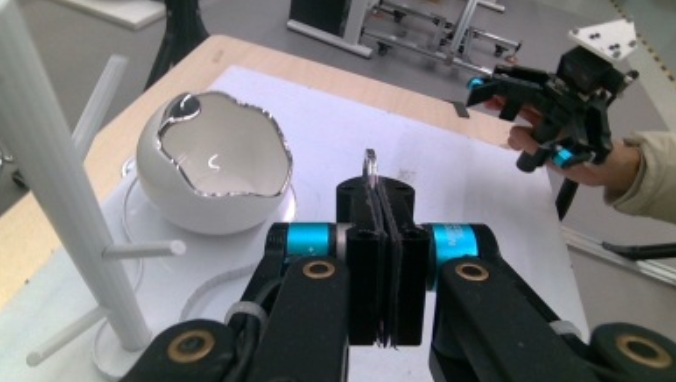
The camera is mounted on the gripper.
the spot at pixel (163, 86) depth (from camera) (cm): 54.8
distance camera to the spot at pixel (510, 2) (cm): 329.3
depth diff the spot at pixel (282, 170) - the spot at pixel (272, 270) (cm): 28.8
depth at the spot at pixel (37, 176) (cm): 14.3
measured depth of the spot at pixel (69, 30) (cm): 172.8
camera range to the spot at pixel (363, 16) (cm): 200.2
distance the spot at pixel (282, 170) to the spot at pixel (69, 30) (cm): 194.4
